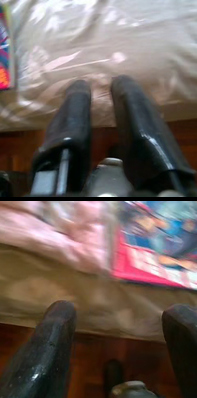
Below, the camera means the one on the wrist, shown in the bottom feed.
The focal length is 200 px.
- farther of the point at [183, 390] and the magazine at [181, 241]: the magazine at [181, 241]
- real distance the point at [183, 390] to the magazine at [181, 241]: 257 mm
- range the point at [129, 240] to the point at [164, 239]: 53 mm
